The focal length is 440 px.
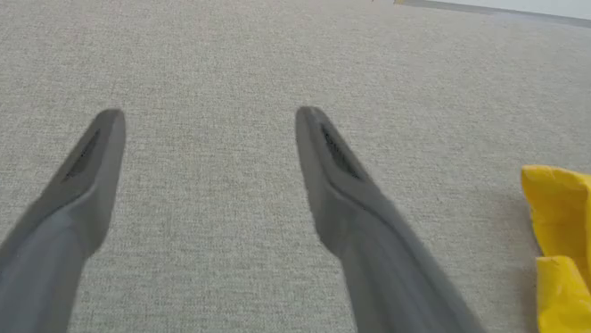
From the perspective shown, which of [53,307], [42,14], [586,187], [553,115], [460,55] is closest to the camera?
[53,307]

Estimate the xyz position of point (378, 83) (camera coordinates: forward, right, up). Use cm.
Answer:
(31.2, 5.6, 5.7)

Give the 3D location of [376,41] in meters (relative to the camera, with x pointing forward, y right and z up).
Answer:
(0.362, 0.065, 0.101)

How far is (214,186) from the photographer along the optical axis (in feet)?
0.72

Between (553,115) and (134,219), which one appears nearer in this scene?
(134,219)

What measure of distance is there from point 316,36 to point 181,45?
0.370 feet

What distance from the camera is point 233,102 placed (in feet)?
0.86

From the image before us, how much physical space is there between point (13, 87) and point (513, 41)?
0.42 metres

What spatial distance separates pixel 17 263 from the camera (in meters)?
0.06

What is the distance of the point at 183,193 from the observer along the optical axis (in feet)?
0.69

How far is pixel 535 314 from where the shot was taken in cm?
22.2

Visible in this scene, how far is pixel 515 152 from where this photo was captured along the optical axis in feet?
0.97

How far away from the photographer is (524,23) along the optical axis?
48.6cm

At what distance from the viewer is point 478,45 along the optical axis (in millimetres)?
400

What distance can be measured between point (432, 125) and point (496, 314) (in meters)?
0.12

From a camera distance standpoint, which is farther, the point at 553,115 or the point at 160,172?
the point at 553,115

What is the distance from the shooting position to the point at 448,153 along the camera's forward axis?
0.909 ft

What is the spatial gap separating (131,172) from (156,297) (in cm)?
6.4

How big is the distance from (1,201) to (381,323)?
184 mm

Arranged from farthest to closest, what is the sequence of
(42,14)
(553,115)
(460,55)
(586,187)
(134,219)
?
(460,55)
(553,115)
(42,14)
(586,187)
(134,219)

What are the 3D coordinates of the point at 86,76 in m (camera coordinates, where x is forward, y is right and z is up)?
(0.248, -0.129, 0.054)

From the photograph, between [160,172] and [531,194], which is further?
[531,194]

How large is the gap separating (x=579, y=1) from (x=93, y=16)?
139.4 cm
